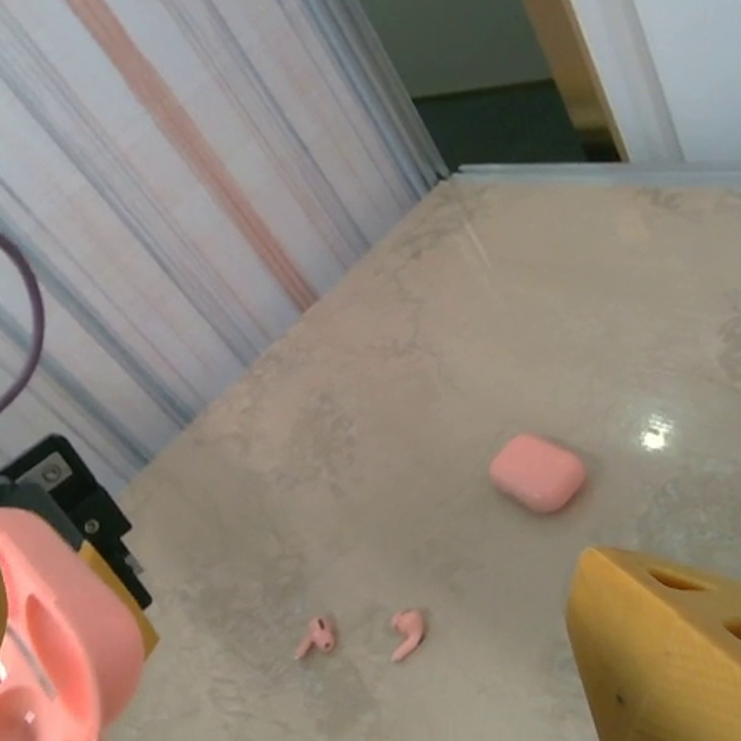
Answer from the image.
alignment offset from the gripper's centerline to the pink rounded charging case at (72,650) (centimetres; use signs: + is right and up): -3.6, -2.3
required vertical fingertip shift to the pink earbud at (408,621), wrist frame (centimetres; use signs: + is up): -27.1
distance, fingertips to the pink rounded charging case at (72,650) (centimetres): 4.3
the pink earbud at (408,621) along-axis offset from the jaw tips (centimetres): 22.1
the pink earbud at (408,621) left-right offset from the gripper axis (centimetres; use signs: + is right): 7.7
